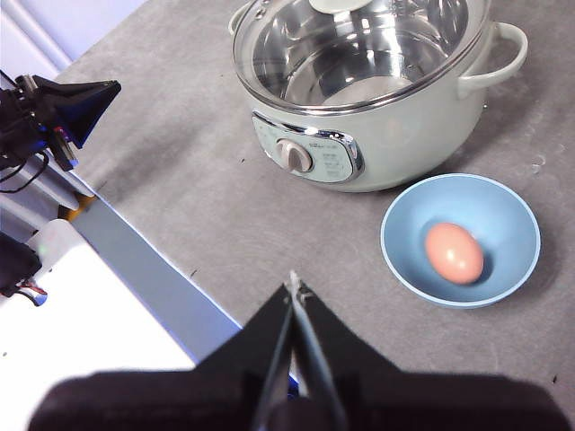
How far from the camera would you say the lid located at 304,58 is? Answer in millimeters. 454 mm
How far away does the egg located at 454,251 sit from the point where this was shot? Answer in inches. 13.5 in
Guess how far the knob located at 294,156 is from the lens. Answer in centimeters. 37.4 cm
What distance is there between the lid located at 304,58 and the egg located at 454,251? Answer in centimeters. 26.5 cm
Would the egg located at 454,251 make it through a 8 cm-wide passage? yes
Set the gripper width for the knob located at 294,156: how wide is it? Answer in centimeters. 2.9 cm
